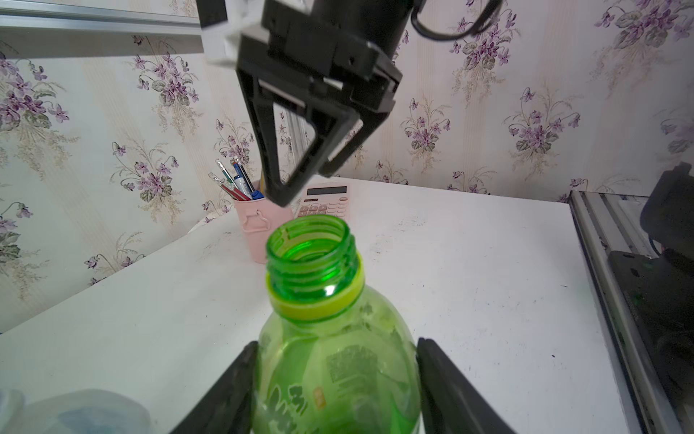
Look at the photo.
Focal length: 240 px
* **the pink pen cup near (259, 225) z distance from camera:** 15.4 inches
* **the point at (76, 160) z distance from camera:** 16.6 inches
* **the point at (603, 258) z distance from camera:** 13.5 inches
